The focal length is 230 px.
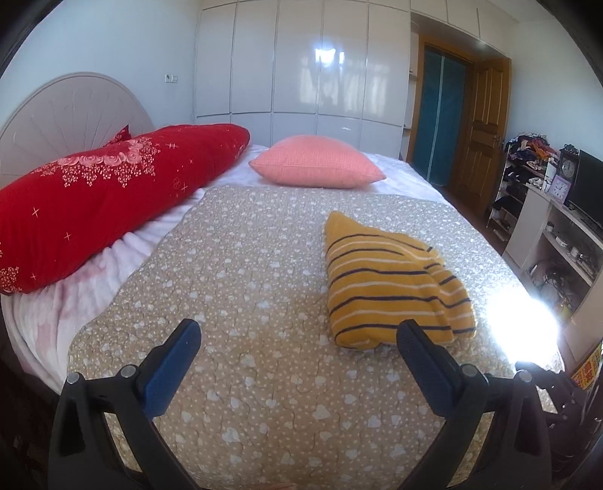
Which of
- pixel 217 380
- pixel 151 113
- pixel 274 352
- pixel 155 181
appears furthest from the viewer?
pixel 151 113

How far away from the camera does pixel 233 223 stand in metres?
0.528

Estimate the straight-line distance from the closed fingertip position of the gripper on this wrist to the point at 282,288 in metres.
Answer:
0.231

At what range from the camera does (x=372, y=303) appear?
0.852 feet

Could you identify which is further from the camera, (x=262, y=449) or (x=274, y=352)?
(x=274, y=352)

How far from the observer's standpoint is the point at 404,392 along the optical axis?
21.2 cm

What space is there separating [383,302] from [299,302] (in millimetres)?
125

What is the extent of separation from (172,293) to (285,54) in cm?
226.6

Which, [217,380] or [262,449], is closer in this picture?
[262,449]

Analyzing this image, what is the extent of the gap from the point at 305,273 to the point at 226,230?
0.736 feet

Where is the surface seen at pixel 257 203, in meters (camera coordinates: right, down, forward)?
(-0.111, -0.130, 0.603)

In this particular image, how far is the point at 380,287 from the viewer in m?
0.274

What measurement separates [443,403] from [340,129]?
7.476 feet

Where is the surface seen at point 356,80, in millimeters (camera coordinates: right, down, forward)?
(532, -1585, 1662)

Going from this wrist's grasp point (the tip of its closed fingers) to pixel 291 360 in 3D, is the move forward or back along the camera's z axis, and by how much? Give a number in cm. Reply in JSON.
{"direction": "forward", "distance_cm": 12.2}

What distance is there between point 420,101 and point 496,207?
61.17 inches

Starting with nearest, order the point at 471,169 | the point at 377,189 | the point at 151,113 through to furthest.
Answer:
the point at 377,189
the point at 151,113
the point at 471,169

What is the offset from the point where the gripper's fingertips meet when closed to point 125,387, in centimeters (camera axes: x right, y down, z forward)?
(-5.9, 1.1, -7.9)

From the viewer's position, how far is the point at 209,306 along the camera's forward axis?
317 mm

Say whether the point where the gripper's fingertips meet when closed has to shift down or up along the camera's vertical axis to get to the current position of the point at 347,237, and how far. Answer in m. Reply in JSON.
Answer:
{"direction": "up", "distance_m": 0.059}

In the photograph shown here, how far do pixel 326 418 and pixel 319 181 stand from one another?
0.639 m

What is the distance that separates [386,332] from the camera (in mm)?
229

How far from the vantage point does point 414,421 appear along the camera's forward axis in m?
0.182

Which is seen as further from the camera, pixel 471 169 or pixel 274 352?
pixel 471 169

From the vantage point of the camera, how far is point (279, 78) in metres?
1.715

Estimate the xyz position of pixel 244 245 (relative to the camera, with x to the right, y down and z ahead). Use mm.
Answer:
(-108, -13, 452)

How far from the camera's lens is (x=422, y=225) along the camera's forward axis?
0.556 metres
